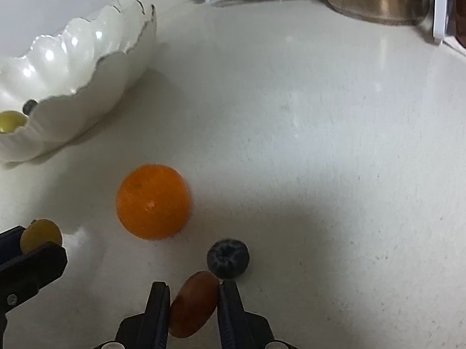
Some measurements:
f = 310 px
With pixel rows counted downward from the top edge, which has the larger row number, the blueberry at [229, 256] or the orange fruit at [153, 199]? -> The blueberry
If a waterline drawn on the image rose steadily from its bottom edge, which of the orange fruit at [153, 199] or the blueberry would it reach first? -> The blueberry
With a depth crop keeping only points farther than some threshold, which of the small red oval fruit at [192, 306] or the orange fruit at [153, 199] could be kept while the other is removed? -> The orange fruit
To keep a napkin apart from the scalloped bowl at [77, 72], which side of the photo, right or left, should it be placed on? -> Right
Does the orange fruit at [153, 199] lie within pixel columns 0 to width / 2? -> Yes
